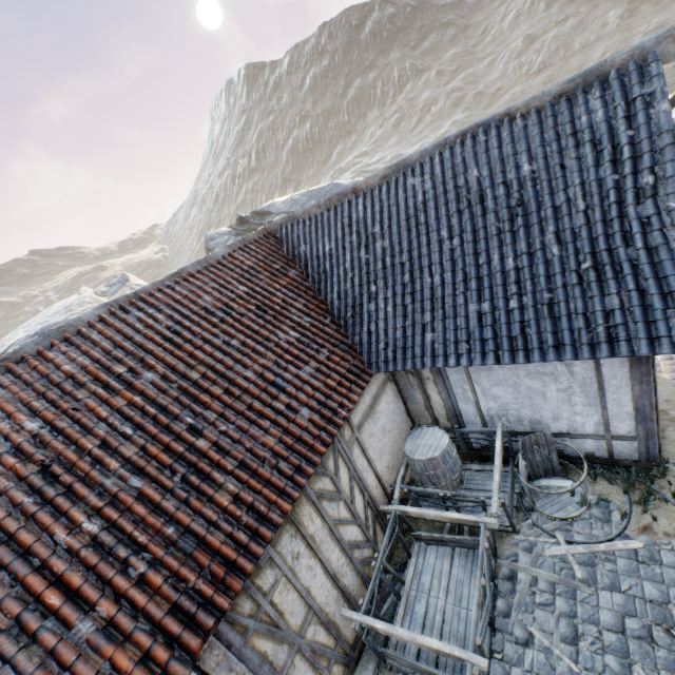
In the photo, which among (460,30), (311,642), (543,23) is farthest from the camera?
(460,30)

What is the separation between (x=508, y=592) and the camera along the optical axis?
16.7ft

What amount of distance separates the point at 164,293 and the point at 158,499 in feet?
12.2

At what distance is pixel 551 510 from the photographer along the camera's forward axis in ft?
19.0

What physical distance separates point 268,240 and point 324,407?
15.7ft

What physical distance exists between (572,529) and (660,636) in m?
1.44

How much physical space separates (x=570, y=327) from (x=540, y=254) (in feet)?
3.68

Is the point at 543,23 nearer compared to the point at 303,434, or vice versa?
the point at 303,434

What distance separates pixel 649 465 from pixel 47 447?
8.93m

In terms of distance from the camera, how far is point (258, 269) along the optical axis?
7.46 m

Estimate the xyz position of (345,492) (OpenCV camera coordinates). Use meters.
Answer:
(0.13, 2.50, 5.46)

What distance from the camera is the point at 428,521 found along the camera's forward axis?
6.55m

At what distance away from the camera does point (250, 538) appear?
3.95m

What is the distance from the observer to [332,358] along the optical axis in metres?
6.23

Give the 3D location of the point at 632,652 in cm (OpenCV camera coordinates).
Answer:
(356, 380, 407)

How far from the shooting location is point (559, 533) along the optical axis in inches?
215

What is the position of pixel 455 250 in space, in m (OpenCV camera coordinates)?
(1.98, -1.46, 5.68)

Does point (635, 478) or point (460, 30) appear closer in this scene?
point (635, 478)

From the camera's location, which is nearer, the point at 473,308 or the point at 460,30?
the point at 473,308

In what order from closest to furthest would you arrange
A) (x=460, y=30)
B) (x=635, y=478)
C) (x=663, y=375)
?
1. (x=635, y=478)
2. (x=663, y=375)
3. (x=460, y=30)

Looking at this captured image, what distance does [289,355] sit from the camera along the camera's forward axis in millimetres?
6047

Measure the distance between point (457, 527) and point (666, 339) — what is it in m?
4.42

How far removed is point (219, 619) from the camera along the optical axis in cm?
341
